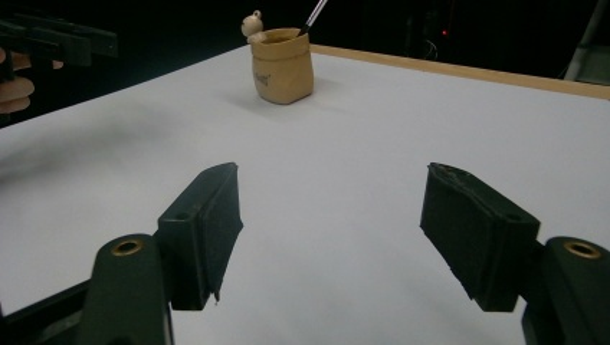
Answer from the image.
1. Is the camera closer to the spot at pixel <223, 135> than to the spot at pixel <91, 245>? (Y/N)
N
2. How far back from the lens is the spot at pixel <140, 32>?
around 641 mm
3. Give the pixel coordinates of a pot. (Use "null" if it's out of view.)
<282, 65>
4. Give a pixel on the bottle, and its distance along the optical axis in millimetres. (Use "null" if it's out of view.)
null
